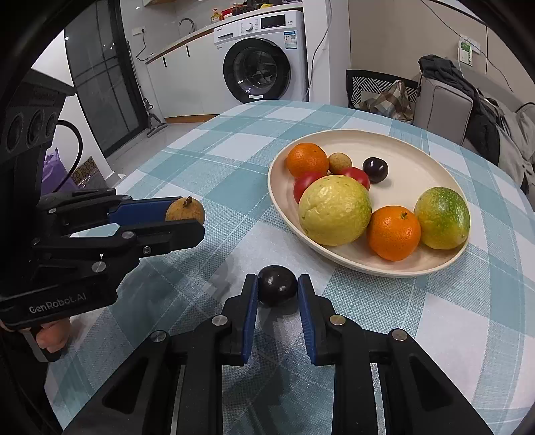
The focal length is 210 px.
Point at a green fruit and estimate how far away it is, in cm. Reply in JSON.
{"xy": [335, 206], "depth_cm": 11.7}
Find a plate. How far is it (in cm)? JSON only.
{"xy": [413, 172], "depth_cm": 19.1}
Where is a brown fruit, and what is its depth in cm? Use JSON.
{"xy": [188, 207], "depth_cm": 12.4}
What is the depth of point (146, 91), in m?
1.500
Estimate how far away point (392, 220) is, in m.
0.118
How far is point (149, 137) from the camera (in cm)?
177.0
